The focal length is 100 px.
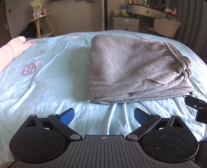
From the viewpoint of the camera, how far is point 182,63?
19.9cm

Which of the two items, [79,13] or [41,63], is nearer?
[41,63]

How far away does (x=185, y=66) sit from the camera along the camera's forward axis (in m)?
0.19

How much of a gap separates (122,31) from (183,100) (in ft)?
1.71

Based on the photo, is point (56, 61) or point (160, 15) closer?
point (56, 61)

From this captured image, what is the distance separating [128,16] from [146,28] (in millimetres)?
372

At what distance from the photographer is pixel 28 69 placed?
31.4cm

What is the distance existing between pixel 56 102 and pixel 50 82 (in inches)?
3.19

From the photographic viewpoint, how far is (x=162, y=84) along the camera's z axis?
185mm

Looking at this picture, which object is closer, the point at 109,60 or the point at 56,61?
the point at 109,60

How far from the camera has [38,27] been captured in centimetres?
116.2

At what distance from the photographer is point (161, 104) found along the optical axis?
20.2 centimetres

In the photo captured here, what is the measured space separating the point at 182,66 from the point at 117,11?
1592 millimetres

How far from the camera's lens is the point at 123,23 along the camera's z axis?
1.19 metres

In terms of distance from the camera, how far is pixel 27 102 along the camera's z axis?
8.25 inches

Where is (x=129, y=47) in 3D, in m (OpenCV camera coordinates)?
(0.076, -0.119, 0.275)

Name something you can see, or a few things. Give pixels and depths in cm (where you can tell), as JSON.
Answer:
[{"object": "pink plush toy", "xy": [11, 51]}, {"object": "ribbed waistband", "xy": [181, 60], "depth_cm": 20.3}, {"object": "light blue bedsheet", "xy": [45, 80], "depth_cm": 26.7}]

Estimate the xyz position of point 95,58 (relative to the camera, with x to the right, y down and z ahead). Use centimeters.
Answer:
(-2.1, -6.6, 22.4)
